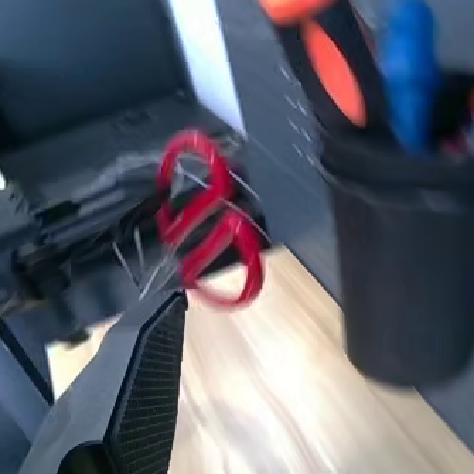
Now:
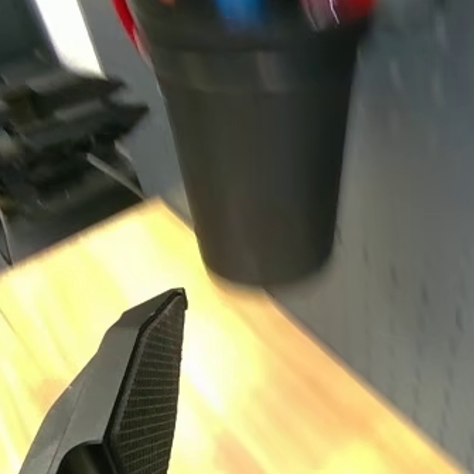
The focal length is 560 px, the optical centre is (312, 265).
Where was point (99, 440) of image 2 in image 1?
on the gripper
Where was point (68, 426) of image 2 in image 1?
on the gripper
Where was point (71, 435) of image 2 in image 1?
on the gripper
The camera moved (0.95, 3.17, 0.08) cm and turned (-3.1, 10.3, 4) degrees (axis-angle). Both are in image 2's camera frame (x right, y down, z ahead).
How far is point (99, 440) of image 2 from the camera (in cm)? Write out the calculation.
In image 1: it moves with the camera, so can't triangulate
Estimated depth ≈ 8.1 cm
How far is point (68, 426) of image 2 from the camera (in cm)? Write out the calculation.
In image 1: it moves with the camera, so can't triangulate
Estimated depth ≈ 8.3 cm
